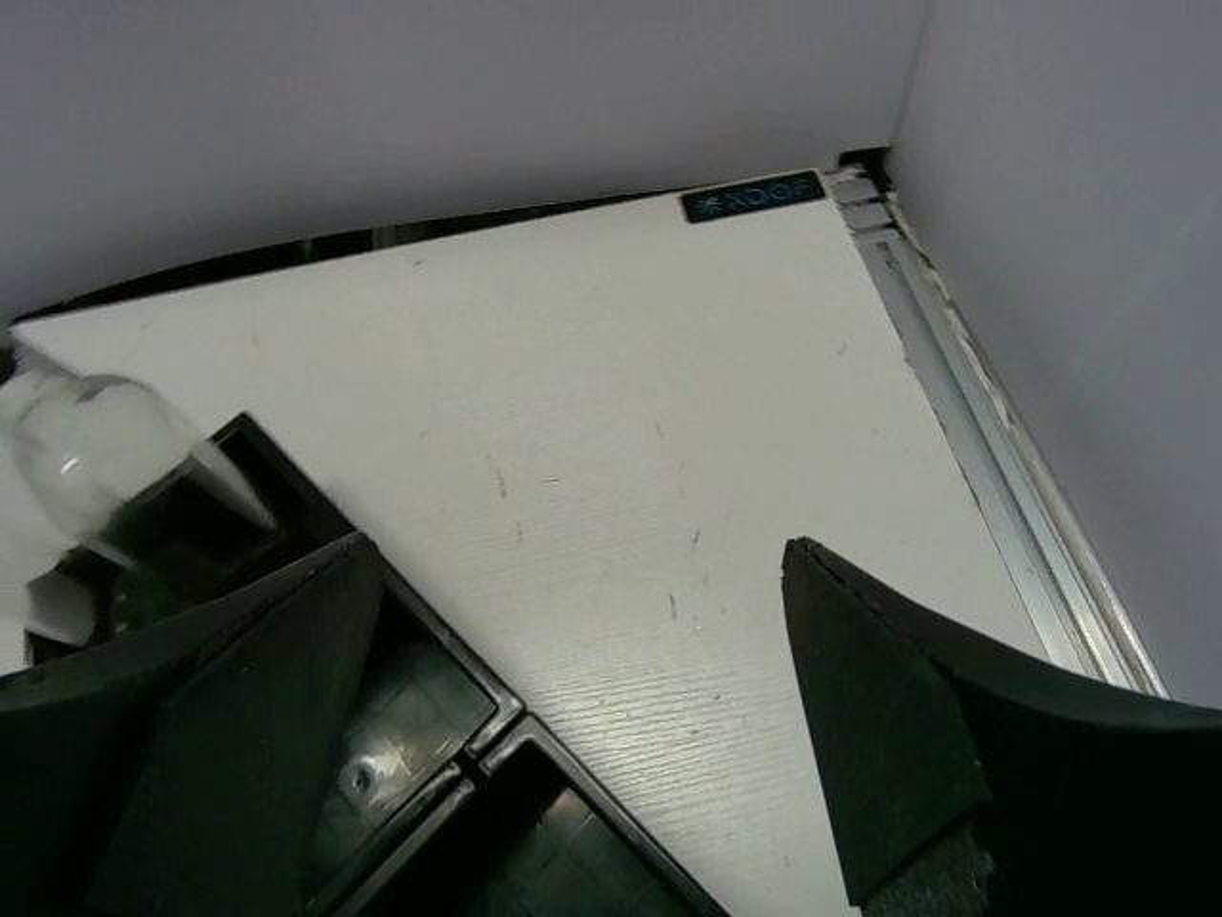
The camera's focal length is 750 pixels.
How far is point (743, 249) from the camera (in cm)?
55.0
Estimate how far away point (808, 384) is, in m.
0.488
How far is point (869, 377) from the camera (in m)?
0.486
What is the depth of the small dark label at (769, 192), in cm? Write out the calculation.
Real size ≈ 10.7 cm
Endpoints: (685, 209), (820, 183)
Apparent size = √((820 − 685)² + (209 − 183)²) = 137 px
Depth = focal length × real size / apparent size = 750 × 10.7 / 137 = 58.6 cm
